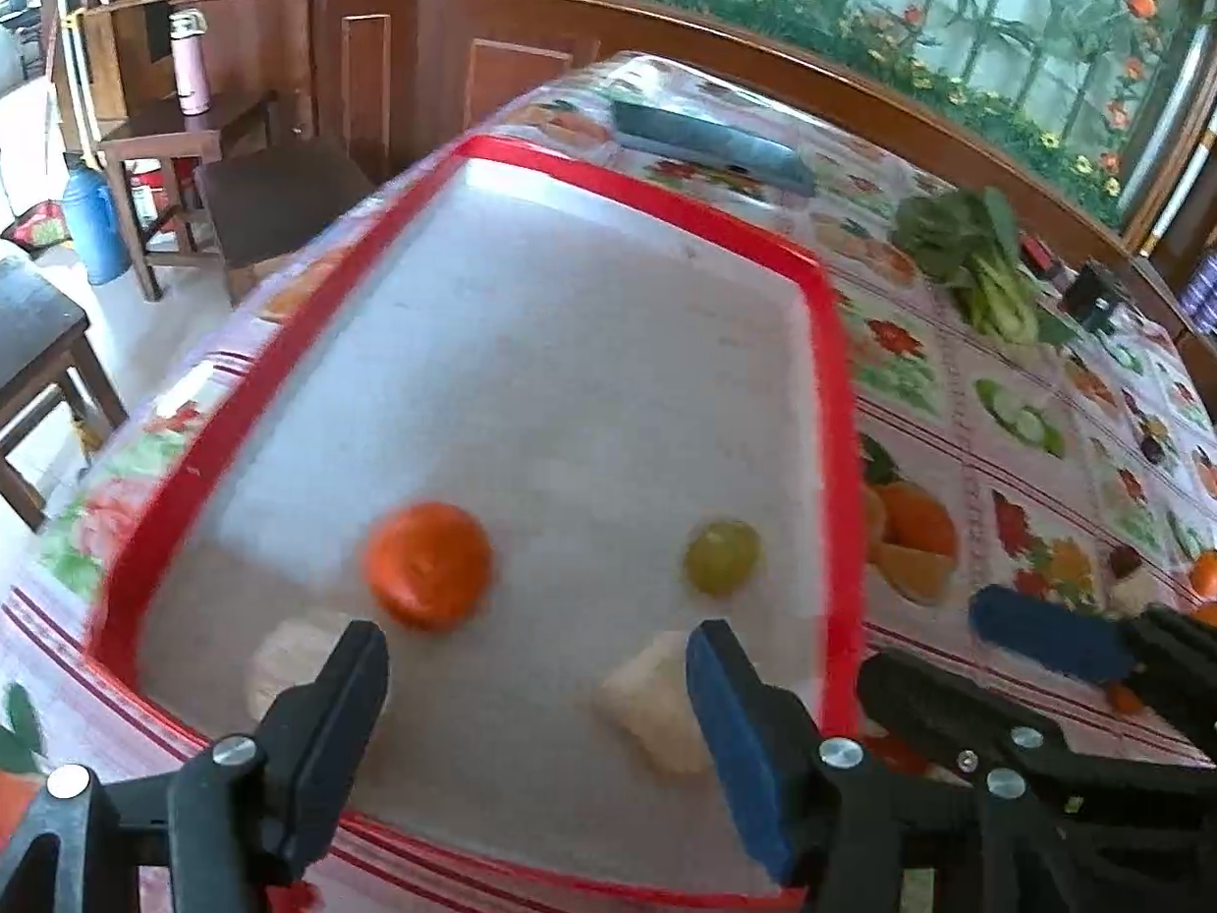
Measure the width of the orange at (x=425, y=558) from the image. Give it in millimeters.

33 mm.

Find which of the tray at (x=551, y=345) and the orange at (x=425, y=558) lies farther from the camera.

The tray.

